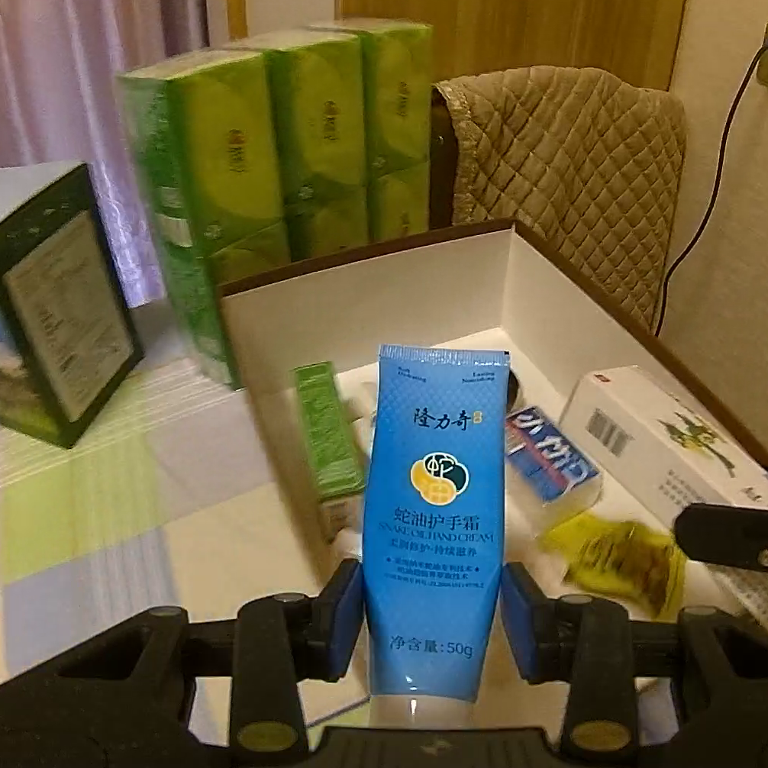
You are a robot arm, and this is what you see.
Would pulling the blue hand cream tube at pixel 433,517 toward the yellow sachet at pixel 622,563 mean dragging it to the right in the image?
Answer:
yes
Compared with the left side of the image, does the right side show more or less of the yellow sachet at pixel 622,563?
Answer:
more
